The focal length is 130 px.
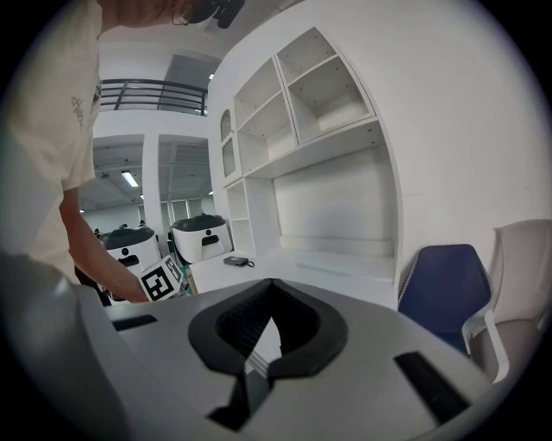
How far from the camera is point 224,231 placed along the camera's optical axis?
1.269 metres

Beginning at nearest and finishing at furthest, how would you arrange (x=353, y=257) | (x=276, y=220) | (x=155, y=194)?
(x=353, y=257) < (x=276, y=220) < (x=155, y=194)

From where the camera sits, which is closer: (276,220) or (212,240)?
(276,220)

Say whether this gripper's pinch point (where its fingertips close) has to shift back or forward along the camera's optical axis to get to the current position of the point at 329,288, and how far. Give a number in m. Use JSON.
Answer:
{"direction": "forward", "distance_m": 0.282}

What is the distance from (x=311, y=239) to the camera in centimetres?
75.4

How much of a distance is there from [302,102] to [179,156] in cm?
290.1

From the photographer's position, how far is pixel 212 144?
1.665 meters

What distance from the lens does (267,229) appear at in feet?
2.829

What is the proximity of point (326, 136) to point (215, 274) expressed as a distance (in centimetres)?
78.0

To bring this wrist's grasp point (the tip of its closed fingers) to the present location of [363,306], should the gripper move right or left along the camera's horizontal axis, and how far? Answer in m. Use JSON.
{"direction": "right", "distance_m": 0.058}

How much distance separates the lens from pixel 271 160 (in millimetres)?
575

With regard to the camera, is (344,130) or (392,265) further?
(392,265)

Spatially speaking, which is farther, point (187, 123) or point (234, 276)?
point (187, 123)

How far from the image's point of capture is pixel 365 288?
334mm

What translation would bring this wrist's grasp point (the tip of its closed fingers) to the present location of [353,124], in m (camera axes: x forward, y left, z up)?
(0.204, -0.248, 0.336)

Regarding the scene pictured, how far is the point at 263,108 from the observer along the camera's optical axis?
569 mm

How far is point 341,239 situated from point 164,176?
4.386 metres

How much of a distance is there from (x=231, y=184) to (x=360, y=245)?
86.3 centimetres

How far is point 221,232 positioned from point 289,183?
823 millimetres

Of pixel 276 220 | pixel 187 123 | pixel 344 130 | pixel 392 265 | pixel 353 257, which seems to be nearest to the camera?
pixel 344 130

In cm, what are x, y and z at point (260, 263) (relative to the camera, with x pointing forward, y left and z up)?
(68.4, 7.5, -25.4)

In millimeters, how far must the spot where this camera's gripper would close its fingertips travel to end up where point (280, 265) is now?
560

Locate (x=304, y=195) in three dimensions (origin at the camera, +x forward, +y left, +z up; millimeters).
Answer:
(763, -180, 129)

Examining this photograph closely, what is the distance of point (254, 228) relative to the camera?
78.9cm

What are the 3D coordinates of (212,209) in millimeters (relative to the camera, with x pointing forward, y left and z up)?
(6165, 3061, 384)

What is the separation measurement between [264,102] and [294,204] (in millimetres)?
838

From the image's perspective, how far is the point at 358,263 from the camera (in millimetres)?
480
